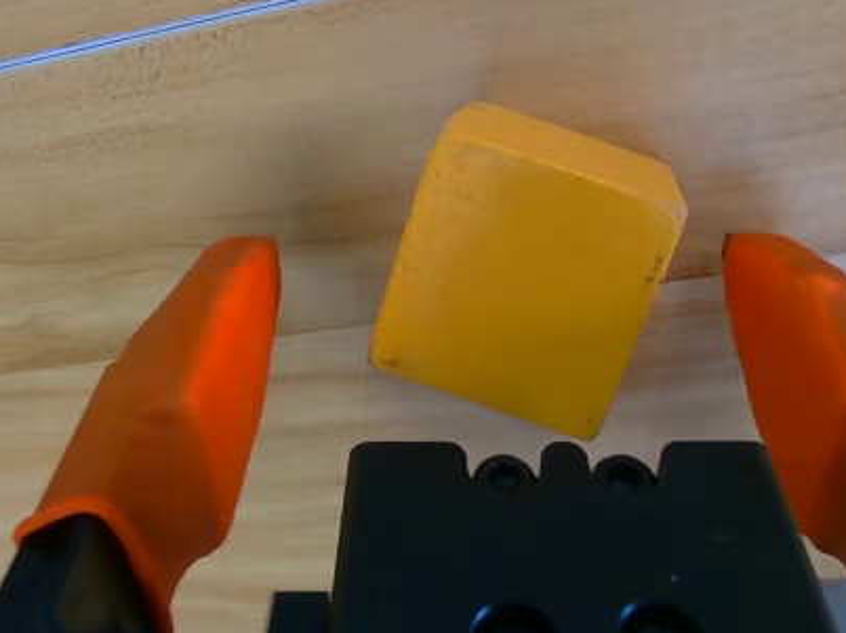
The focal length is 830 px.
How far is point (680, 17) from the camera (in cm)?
14.7
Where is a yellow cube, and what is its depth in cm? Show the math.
Pixel: (541, 232)
Edges: (407, 225), (649, 310)
Size in the image = √((649 - 407)² + (310 - 225)²) = 256 px
Physical size ≈ 3.8 cm
Depth = focal length · physical size / size in the image = 830 · 3.8 / 256 = 12.3 cm
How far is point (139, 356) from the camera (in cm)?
10.9
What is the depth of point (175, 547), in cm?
10.1
